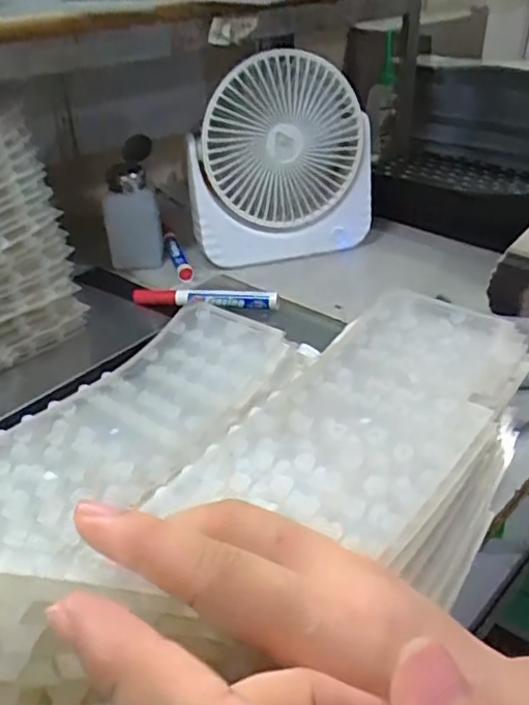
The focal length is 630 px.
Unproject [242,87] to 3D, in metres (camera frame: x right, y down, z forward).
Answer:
(-0.020, -0.252, 0.615)

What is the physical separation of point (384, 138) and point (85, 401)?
2.558 feet

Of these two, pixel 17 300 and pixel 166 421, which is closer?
pixel 166 421

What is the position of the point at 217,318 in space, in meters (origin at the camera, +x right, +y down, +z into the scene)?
(-0.034, -0.025, 0.461)

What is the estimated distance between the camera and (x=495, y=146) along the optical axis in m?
0.837

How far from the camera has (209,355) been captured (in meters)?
0.441

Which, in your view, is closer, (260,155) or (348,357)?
(348,357)

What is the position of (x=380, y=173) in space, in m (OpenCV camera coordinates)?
(0.145, -0.223, 0.793)

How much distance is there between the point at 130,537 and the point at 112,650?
48 millimetres

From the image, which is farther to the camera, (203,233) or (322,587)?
(203,233)

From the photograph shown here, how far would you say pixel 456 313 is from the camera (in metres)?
0.422

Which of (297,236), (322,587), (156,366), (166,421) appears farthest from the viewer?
(297,236)

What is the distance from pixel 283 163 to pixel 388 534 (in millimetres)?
477

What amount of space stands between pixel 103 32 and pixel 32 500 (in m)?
0.364

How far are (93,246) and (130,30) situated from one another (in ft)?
1.539

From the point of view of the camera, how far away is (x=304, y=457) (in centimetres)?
33.0

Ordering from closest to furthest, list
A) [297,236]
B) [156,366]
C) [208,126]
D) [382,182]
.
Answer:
[156,366], [208,126], [297,236], [382,182]

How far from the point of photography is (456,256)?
0.734 meters

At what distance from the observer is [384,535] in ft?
0.900

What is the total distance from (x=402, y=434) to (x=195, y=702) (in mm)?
237

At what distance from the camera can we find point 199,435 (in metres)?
0.381

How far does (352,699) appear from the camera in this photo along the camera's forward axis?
5.71 inches

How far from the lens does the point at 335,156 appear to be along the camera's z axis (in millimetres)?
676
